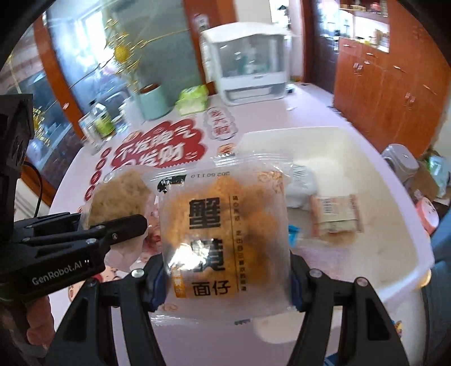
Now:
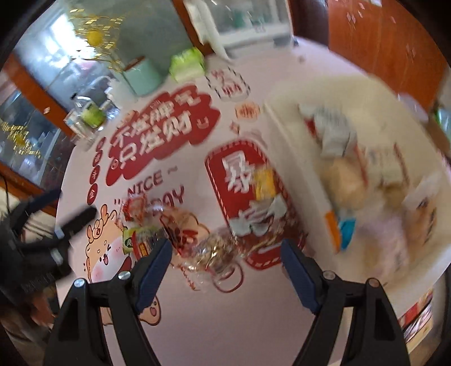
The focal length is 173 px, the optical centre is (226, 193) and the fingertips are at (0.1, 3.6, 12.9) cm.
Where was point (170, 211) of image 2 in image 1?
[149, 220]
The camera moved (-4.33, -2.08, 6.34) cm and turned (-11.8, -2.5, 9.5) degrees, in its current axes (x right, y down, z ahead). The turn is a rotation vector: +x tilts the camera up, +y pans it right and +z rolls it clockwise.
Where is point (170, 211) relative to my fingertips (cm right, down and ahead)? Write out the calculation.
Same point in image 1: (149, 220)
Lens distortion: too large to triangulate
Depth by eye: about 24.4 cm
Right of the camera: about -8.3 cm
Down from the camera: about 2.6 cm
From the fingertips = (right, down, depth) - fingertips = (-8.3, 2.6, 24.4) - (0.1, 3.6, 12.9) = (-8.4, -1.0, 11.5) cm
Between the fingers? no
